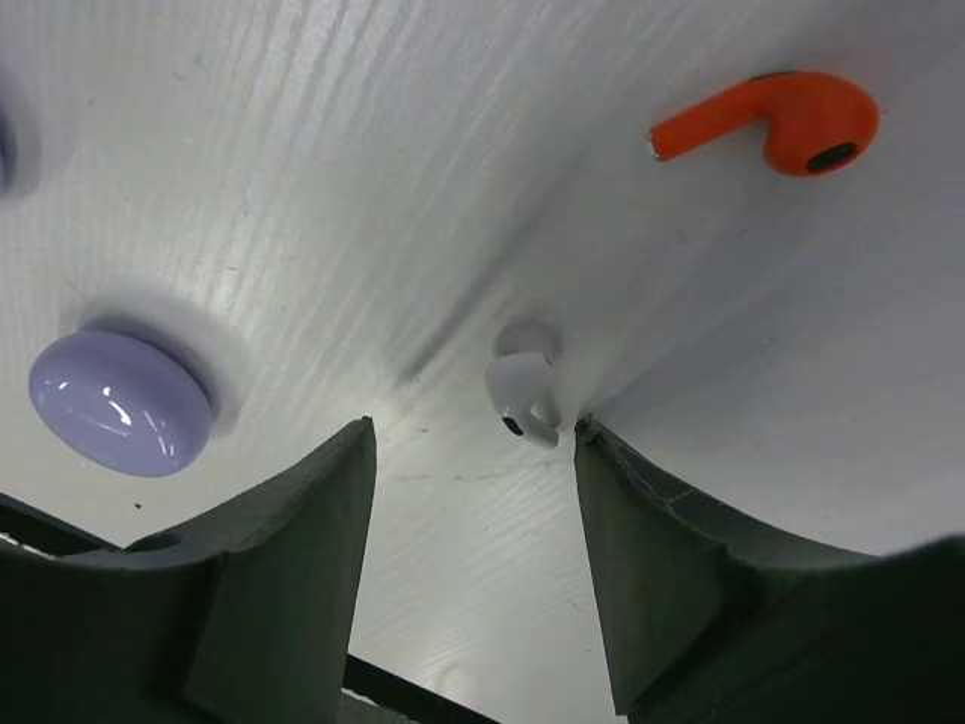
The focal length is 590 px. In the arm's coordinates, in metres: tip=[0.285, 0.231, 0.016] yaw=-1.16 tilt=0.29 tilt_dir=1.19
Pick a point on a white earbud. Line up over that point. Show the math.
White earbud: pixel (523, 395)
Going straight down, the gripper lands at: (480, 413)
Gap right in the image ≈ 0.012 m
Gap up in the image ≈ 0.017 m
Image right, in the arm's axes = (cos(yaw), sin(yaw)) = (cos(-1.16), sin(-1.16)) = (0.399, -0.917)
Image up, in the arm's axes = (-sin(yaw), cos(yaw)) = (0.917, 0.399)
Move = gap right * image right + gap up * image up = 0.012 * (0.399, -0.917) + 0.017 * (0.917, 0.399) = (0.020, -0.004) m
Target = tip + move = (0.285, 0.231) + (0.020, -0.004) = (0.305, 0.227) m
Length of the move = sqrt(0.020^2 + (-0.004)^2) = 0.02040 m
Lined up already (within 0.02 m)? 0.02040 >= 0.02, so no
